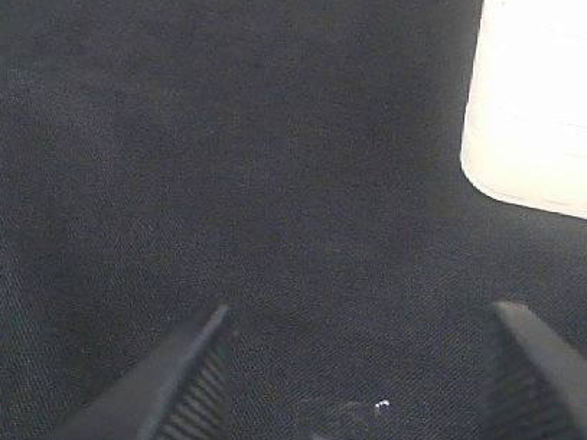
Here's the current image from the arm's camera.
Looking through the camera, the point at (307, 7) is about 523 mm away.
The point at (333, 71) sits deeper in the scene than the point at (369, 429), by 136 mm.
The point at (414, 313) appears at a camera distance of 383 mm.
